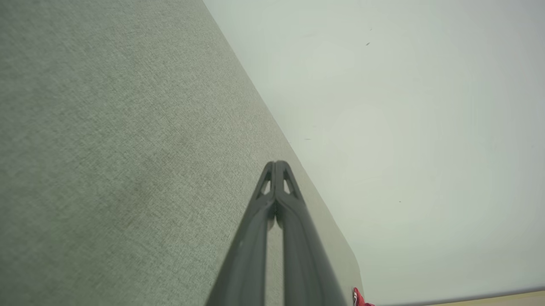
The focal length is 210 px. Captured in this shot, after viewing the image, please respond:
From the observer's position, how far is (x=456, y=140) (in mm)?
600

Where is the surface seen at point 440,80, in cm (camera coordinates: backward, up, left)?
(-51.7, 21.0, -42.9)

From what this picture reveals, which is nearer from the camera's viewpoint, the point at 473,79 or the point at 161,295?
the point at 161,295

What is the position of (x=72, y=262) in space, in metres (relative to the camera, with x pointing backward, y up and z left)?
(-0.106, -0.055, 0.108)

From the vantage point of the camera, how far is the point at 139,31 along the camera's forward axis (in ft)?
0.66

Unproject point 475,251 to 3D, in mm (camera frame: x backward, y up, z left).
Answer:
(-851, -392, -877)

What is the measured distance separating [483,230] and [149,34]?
1192 millimetres

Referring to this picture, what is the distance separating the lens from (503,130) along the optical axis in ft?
1.84

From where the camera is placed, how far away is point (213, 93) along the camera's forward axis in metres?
0.29

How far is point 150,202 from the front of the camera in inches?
5.94

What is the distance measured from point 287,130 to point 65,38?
0.53 meters

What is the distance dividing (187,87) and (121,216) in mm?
161

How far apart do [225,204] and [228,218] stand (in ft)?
0.05

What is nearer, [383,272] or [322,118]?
[322,118]

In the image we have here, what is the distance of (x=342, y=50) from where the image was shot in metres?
0.50

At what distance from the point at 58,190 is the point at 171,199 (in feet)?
0.23

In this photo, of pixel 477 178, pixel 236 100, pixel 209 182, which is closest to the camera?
pixel 209 182

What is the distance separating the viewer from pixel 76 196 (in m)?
0.12

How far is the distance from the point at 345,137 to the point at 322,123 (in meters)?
0.08

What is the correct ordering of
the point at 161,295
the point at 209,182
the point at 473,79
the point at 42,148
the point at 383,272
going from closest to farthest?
the point at 42,148
the point at 161,295
the point at 209,182
the point at 473,79
the point at 383,272

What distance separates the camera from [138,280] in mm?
129

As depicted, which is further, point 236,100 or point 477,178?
point 477,178

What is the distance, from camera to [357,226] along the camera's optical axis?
0.84m
